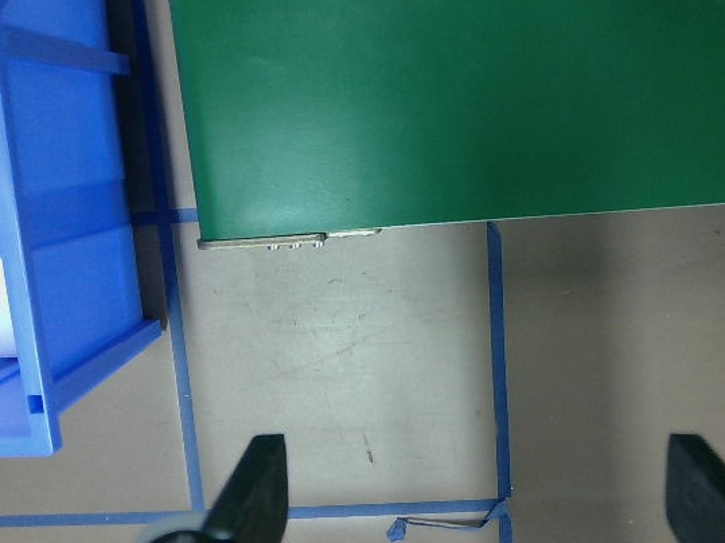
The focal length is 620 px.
**Question:** my fingertips and the blue bin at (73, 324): how far apart? Round it.
**Answer:** The straight-line distance between the gripper tips and the blue bin is 31 cm.

